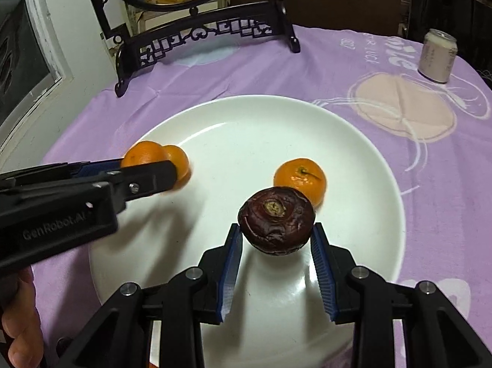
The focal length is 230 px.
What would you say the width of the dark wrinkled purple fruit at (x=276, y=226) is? ~40mm
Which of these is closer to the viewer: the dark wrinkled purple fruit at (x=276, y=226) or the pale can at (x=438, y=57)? The dark wrinkled purple fruit
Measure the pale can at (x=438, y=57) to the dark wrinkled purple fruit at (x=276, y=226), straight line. ~397mm
